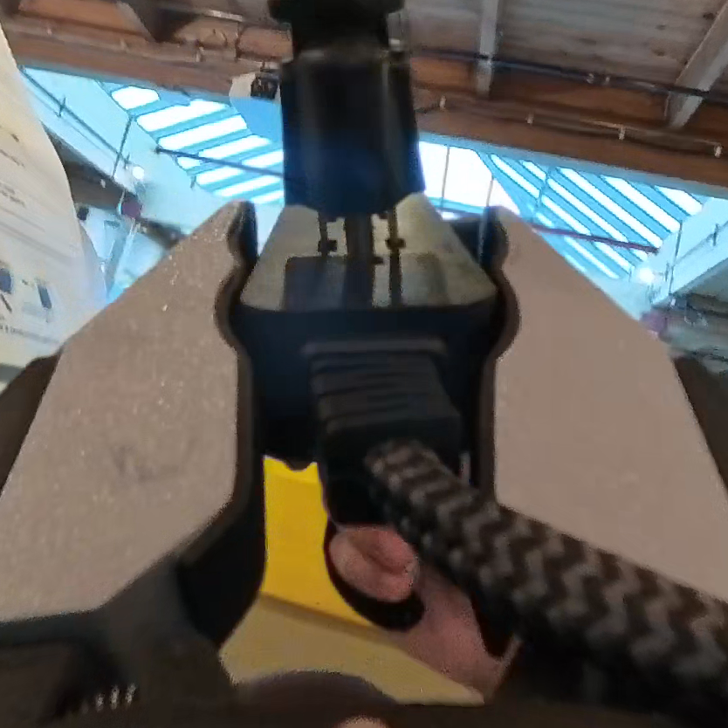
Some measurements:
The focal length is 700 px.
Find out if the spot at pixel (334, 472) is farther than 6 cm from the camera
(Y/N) Y
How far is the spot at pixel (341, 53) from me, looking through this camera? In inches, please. 4 in
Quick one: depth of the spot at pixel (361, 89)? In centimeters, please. 10 cm
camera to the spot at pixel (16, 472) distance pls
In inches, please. 3 in
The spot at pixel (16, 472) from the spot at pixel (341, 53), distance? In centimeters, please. 7 cm
